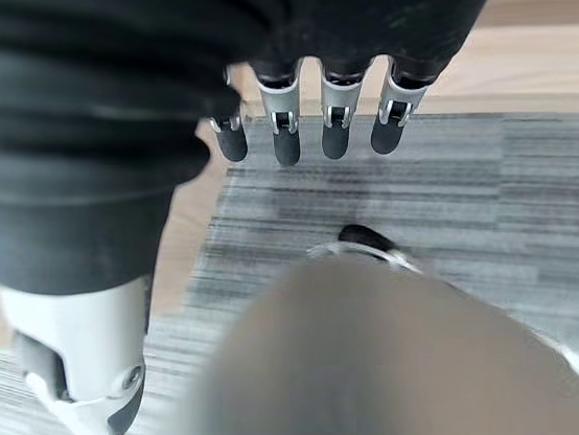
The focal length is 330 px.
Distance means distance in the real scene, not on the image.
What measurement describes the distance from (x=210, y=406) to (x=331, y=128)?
0.442 feet

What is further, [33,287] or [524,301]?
[524,301]

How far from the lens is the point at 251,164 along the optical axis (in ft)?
2.310

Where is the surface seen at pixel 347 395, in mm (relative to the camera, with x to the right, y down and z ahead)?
(21, 66, 123)

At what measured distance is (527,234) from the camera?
58.3cm

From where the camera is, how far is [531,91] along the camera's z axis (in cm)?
55.8

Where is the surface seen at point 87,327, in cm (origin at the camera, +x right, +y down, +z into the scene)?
(-4.3, 2.4, 6.8)

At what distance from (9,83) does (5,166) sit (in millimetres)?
12

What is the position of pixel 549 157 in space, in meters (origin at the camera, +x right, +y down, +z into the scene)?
(0.441, -0.102, 0.595)

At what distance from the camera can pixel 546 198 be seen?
1.925 feet

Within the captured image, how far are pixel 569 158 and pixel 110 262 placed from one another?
73.7 cm

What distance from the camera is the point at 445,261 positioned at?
0.602 m

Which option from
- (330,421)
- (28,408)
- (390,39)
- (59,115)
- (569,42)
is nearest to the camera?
(59,115)

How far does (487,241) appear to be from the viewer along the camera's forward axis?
0.594 meters

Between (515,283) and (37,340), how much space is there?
67.1 centimetres

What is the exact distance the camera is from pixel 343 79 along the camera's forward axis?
0.118 metres

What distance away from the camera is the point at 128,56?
45 millimetres

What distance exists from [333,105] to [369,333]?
10.1 centimetres

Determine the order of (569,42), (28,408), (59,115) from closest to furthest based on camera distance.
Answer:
(59,115) < (569,42) < (28,408)

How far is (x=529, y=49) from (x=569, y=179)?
0.222 meters

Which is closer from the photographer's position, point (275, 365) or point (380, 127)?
point (275, 365)

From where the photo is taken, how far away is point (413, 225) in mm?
622

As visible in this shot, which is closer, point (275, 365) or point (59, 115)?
point (59, 115)
